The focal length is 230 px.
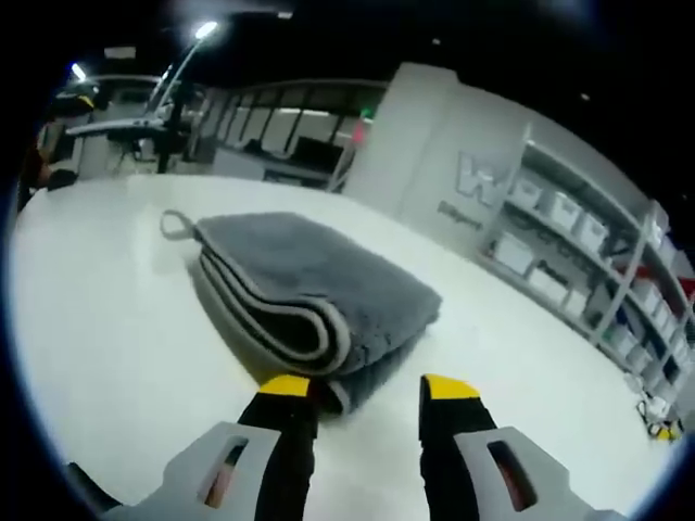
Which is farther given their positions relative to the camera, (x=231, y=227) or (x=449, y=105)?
(x=449, y=105)

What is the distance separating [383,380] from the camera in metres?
0.149

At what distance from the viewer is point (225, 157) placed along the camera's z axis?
6.301 ft

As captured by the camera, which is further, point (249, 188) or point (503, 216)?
point (503, 216)

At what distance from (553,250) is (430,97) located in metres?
2.171

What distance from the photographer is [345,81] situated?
2842 mm

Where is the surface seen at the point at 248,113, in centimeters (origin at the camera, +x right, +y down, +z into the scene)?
(-254.4, -351.3, 379.2)

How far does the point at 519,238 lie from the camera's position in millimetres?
2022

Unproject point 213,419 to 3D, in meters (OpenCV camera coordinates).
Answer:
(-0.072, 0.072, 0.076)

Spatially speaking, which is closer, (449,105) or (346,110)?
(449,105)

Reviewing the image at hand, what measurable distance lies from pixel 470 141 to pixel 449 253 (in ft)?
6.808

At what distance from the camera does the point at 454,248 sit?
94.65 inches

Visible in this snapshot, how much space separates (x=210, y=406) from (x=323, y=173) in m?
2.640

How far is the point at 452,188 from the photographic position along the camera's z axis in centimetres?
227.5

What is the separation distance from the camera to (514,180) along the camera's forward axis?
1.575m

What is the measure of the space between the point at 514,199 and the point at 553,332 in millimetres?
1470

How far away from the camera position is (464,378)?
181 millimetres
